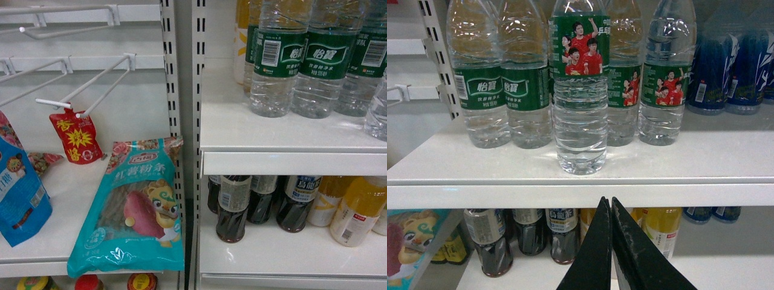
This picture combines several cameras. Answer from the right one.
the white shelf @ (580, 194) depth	29 cm
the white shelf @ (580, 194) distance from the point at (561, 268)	30 cm
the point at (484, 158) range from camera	33 cm
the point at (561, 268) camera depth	51 cm
